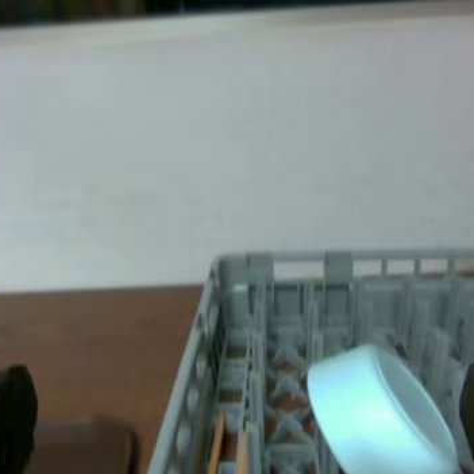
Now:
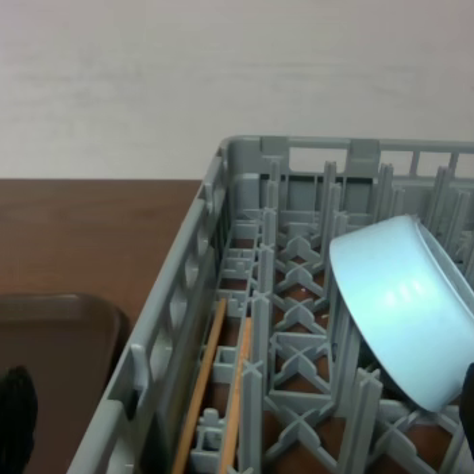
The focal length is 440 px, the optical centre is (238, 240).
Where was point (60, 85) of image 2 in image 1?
[67, 210]
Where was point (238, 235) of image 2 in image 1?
[232, 343]
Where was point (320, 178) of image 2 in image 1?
[302, 287]
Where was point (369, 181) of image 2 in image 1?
[345, 287]
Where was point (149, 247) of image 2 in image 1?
[152, 359]
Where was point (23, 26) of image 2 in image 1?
[36, 163]
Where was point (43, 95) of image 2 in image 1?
[53, 218]
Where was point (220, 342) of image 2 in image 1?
[221, 458]
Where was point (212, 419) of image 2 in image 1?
out of view
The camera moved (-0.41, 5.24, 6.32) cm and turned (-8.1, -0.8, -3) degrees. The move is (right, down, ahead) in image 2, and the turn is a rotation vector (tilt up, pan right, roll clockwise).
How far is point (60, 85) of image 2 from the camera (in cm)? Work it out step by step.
Match in image 1: (67, 210)
Lens distortion: small
With the camera's turn undone = (67, 210) rotated by (8.1, 0.8, 3) degrees = (74, 138)
Disparity in y = 138 - 85 = 53 px
Pixels from centre = 138 - 240 = -102 px
Depth = (focal length * move down - pixels from centre * move ahead) / disparity = (440 * 5.24 - (-102) * 6.32) / 53 = (2305.6 - (-644.64)) / 53 = 2950.24 / 53 = 55.7 cm
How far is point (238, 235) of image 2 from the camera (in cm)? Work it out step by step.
Match in image 1: (232, 343)
Lens distortion: small
With the camera's turn undone = (232, 343) rotated by (8.1, 0.8, 3) degrees = (235, 279)
Disparity in y = 279 - 235 = 44 px
Pixels from centre = 279 - 240 = 39 px
Depth = (focal length * move down - pixels from centre * move ahead) / disparity = (440 * 5.24 - 39 * 6.32) / 44 = (2305.6 - 246.48) / 44 = 2059.12 / 44 = 46.8 cm
